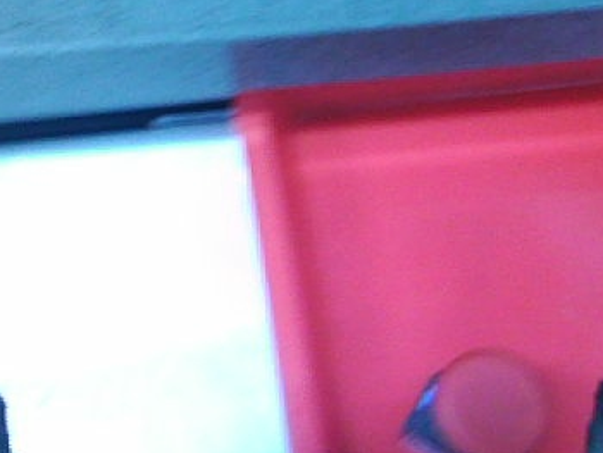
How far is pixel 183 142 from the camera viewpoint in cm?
39.1

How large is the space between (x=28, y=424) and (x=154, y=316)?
6.6 cm

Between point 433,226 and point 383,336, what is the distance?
2.19 inches

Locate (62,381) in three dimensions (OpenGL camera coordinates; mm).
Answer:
(-98, -64, -351)

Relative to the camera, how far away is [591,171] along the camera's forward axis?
1.277 ft

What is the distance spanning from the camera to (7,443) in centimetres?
11.0

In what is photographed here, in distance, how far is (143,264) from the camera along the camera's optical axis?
37.0 centimetres

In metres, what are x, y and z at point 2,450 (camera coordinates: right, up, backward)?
(-0.038, -0.028, -0.108)

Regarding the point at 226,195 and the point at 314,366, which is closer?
the point at 314,366

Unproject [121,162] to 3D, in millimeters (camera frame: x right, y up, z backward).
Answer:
(-82, 29, -386)

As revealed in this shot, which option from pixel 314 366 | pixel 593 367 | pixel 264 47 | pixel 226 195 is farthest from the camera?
pixel 226 195

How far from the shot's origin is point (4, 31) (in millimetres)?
298

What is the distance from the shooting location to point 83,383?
35.1cm

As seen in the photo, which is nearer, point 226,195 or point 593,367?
point 593,367

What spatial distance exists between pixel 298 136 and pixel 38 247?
0.126m

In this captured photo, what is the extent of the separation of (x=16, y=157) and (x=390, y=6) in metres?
0.186

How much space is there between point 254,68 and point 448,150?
113mm

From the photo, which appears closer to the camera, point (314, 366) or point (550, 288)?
point (314, 366)

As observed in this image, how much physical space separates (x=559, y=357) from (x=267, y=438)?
127 millimetres

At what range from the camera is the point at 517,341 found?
36.2cm

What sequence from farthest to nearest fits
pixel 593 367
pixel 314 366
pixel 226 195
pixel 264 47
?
pixel 226 195, pixel 593 367, pixel 314 366, pixel 264 47

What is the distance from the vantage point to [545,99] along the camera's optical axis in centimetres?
39.9

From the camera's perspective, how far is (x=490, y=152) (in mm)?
391
